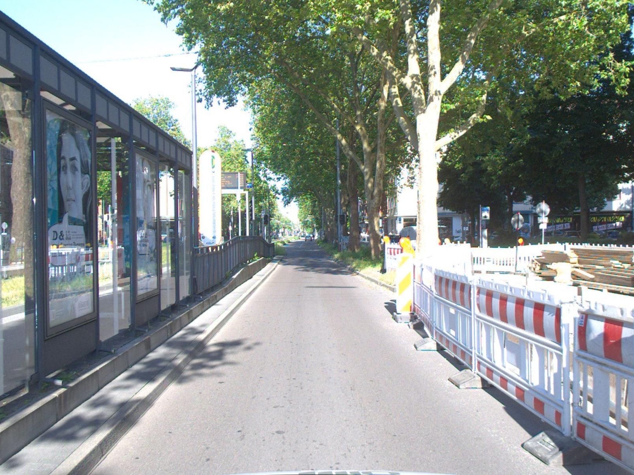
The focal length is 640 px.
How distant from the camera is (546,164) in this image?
3603 cm

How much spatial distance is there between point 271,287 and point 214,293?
5.94 m

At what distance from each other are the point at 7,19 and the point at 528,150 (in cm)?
3487

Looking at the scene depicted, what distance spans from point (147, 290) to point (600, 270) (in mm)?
16597

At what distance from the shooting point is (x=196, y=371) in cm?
736

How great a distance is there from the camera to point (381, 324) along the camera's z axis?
37.1 ft

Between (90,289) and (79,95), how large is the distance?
1759mm

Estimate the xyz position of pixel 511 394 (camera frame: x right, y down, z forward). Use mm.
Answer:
(1868, 1441, 6151)

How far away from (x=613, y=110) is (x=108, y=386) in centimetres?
3454

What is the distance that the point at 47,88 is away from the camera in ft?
17.1

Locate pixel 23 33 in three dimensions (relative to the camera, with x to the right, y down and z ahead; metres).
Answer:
(-2.45, -1.63, 5.34)

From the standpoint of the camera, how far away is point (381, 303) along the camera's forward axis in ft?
48.2

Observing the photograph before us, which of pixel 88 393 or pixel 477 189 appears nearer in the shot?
pixel 88 393

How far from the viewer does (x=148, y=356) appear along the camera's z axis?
7.63 meters

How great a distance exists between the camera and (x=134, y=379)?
635cm

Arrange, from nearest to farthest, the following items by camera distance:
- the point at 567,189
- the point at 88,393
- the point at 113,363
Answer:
1. the point at 88,393
2. the point at 113,363
3. the point at 567,189

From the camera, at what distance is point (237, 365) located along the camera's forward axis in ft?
25.1

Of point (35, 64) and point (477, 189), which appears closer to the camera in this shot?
point (35, 64)

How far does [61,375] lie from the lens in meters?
5.53

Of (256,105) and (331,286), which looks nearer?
(331,286)

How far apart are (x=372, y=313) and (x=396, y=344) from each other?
146 inches

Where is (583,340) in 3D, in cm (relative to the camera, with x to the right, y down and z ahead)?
(187, 69, 450)

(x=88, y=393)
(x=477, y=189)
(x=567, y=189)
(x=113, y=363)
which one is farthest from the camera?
(x=477, y=189)
